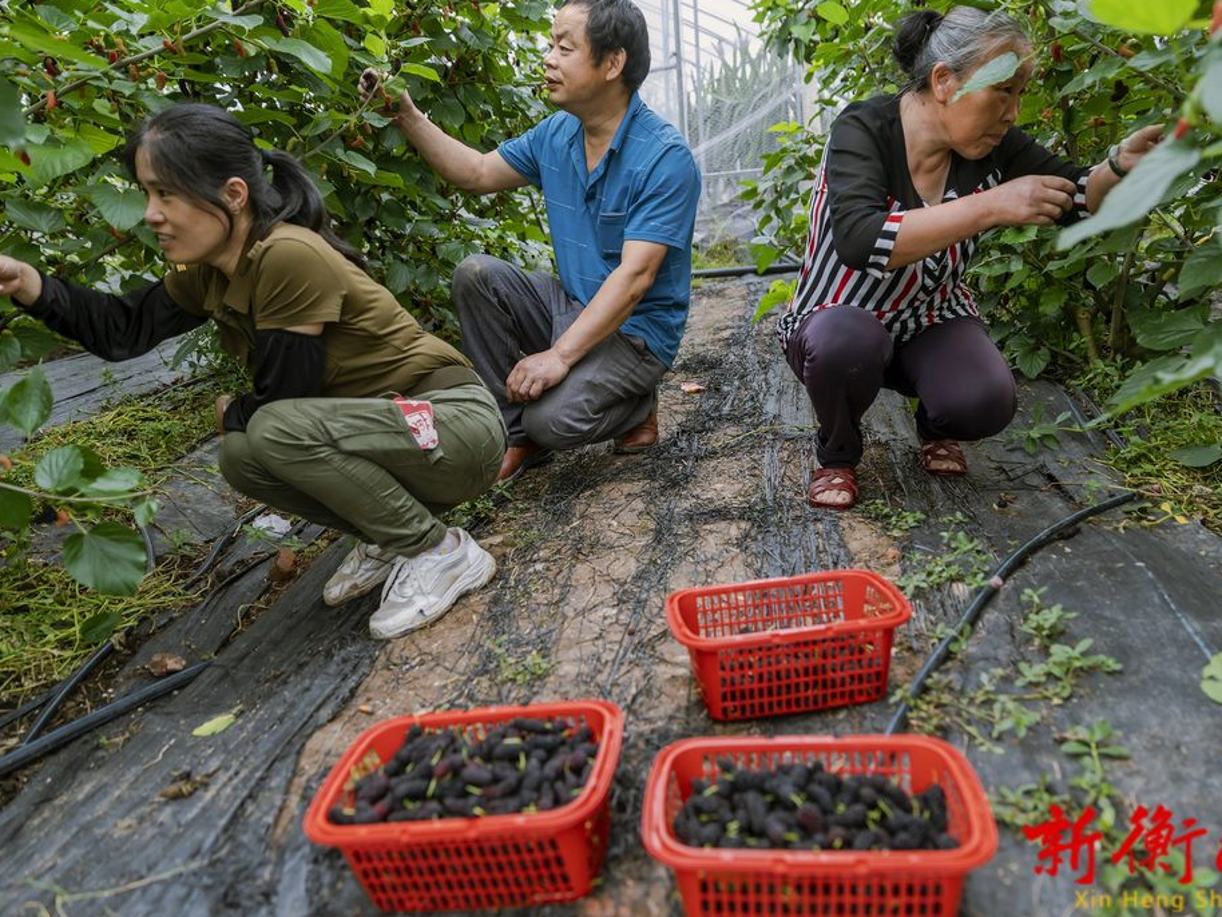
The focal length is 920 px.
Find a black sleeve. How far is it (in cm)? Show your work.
Pixel: (112, 317)
Edge pixels: (27, 308), (201, 324)
Span in pixels = √((201 - 27)² + (324 - 308)²) = 175 px
Actual span ≈ 30.9 cm
Distance = focal length × actual span / span in pixels = 920 × 30.9 / 175 = 162.4 cm
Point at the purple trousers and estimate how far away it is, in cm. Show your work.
Pixel: (900, 368)
Edge pixels: (790, 368), (1012, 388)
Span in pixels = √((1012 - 790)² + (388 - 368)²) = 223 px
Actual span ≈ 43.4 cm
Distance = focal length × actual span / span in pixels = 920 × 43.4 / 223 = 179.0 cm
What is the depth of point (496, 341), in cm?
218.5
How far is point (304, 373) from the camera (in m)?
1.557
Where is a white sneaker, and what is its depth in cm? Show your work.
Pixel: (429, 587)
Edge pixels: (368, 631), (483, 550)
Span in pixels = √((483 - 368)² + (631 - 550)²) = 141 px
Actual span ≈ 25.6 cm
Distance = focal length × actual span / span in pixels = 920 × 25.6 / 141 = 167.0 cm
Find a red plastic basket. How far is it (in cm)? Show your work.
Pixel: (473, 842)
Edge pixels: (312, 840), (606, 808)
Span in pixels = √((606 - 312)² + (840 - 808)²) = 296 px
Actual span ≈ 34.4 cm
Distance = focal length × actual span / span in pixels = 920 × 34.4 / 296 = 106.9 cm
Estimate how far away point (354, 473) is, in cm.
158.7
